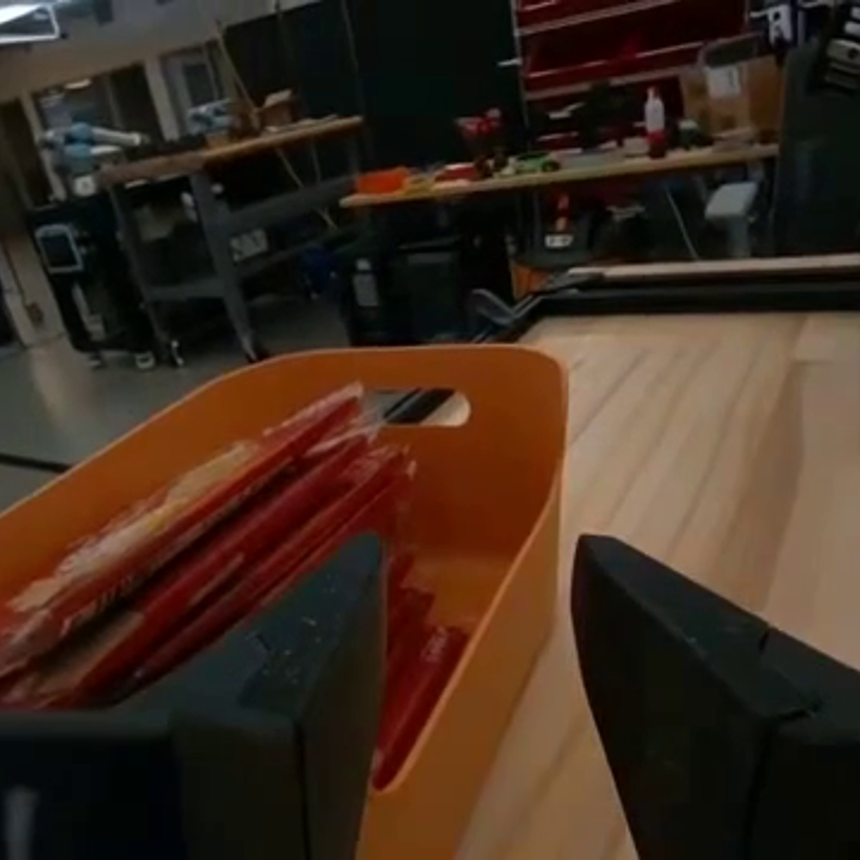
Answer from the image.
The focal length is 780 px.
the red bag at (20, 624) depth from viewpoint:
22cm.
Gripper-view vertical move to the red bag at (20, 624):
Down.
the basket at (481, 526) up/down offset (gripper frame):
Down: 13cm.
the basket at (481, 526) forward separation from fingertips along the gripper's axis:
27cm.
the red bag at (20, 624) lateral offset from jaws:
Left: 12cm.
